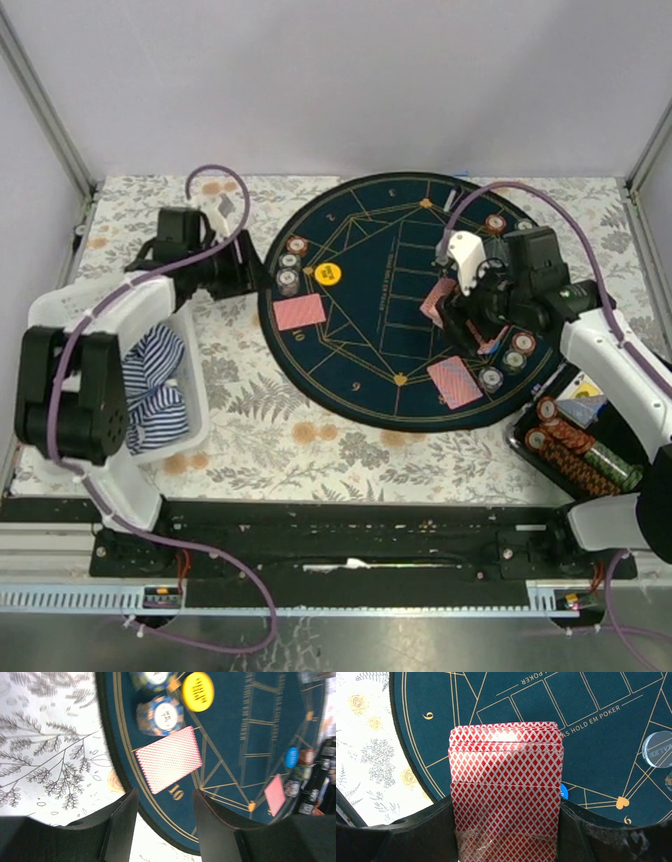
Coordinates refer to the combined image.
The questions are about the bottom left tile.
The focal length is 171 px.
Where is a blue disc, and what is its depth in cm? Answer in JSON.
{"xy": [291, 757], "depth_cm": 40.3}
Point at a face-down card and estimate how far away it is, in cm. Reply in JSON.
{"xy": [168, 759], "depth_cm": 22.9}
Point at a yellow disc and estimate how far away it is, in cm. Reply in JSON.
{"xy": [198, 691], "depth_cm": 22.9}
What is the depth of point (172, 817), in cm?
24.8
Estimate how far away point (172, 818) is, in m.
0.249
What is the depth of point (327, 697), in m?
0.469
